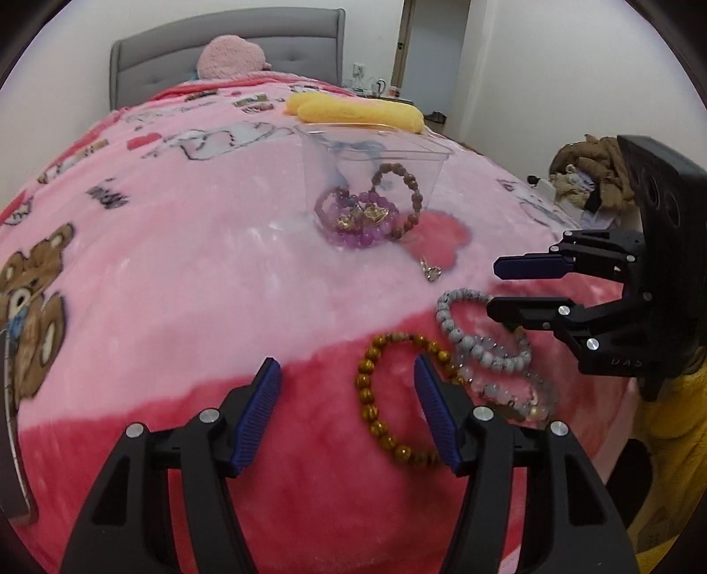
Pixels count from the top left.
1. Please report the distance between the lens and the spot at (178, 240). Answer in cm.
Approximately 17.0 cm.
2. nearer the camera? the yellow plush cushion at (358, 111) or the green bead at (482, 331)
The green bead is closer.
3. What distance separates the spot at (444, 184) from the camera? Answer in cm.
28.9 cm from the camera.
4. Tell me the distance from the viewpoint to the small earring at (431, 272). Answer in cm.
Depth: 18.0 cm.
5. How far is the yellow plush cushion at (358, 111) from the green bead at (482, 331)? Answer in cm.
About 47.6 cm, straight-line.
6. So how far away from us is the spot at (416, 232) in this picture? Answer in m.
Approximately 0.210 m.
